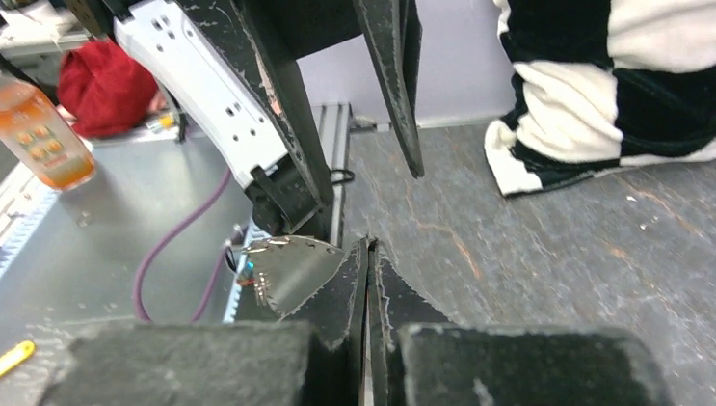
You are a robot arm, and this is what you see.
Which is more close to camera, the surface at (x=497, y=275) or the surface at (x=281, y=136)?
the surface at (x=281, y=136)
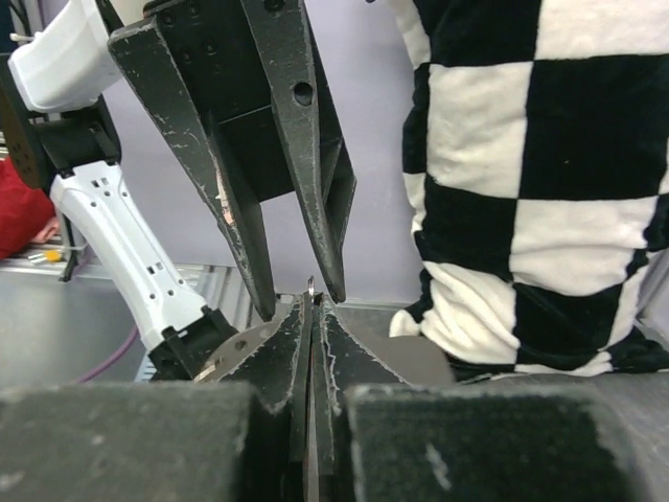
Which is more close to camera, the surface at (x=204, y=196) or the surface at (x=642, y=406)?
the surface at (x=204, y=196)
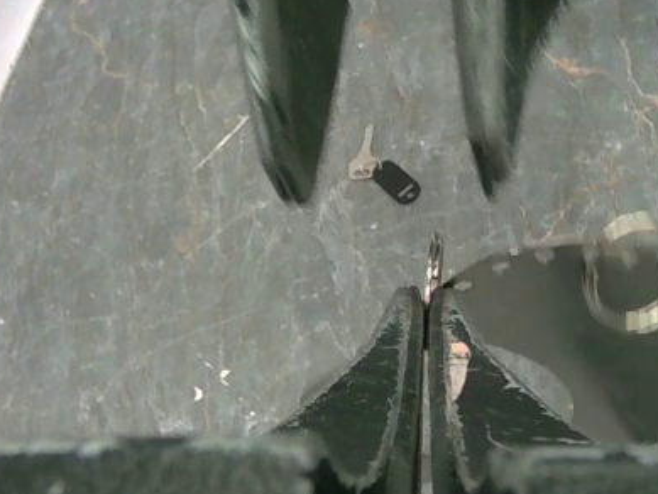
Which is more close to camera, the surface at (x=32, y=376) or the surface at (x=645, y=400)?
the surface at (x=645, y=400)
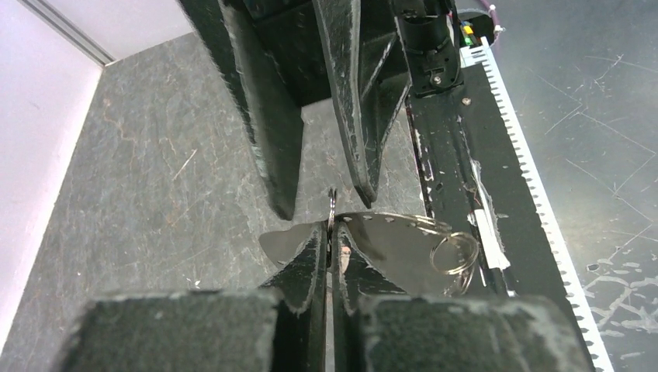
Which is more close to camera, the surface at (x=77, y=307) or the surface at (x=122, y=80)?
the surface at (x=77, y=307)
